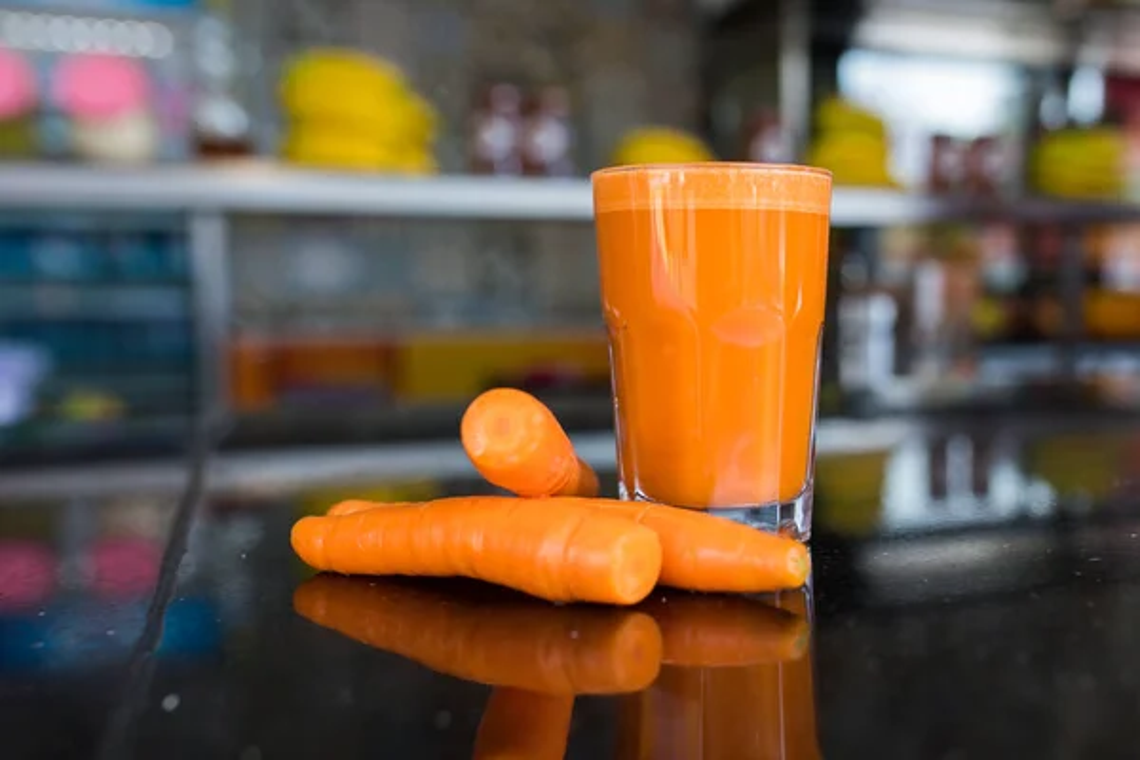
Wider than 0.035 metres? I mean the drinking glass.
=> Yes
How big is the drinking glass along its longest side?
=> 0.13 metres
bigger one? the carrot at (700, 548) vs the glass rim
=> The carrot
